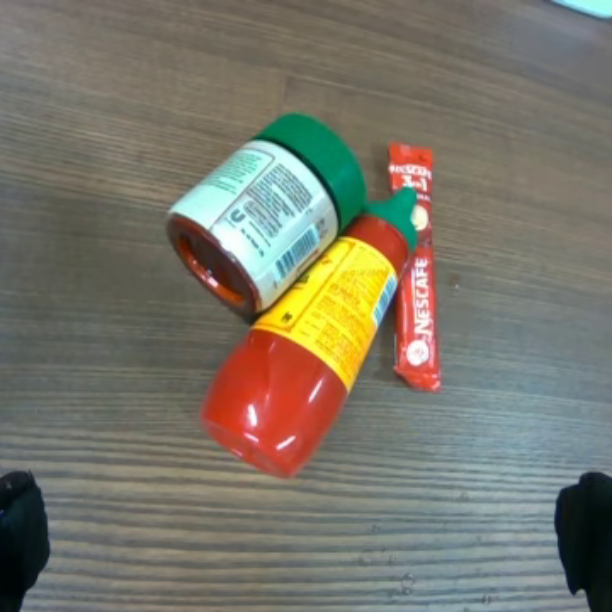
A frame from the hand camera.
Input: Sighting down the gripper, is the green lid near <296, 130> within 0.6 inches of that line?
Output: no
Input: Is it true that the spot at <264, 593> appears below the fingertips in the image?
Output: yes
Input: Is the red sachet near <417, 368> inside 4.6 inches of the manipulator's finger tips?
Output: no
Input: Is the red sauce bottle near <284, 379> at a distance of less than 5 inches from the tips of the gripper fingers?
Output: no
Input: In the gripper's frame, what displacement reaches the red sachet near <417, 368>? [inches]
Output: right: 2.5 inches; down: 4.0 inches; forward: 8.1 inches
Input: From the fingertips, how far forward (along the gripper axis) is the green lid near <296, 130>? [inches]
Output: 8.1 inches
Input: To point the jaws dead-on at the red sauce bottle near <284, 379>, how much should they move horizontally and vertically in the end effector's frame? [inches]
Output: left: 0.4 inches; down: 2.5 inches
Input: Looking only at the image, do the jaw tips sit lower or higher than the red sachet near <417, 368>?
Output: lower
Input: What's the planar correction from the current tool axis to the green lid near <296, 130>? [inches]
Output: left: 0.3 inches; up: 1.3 inches
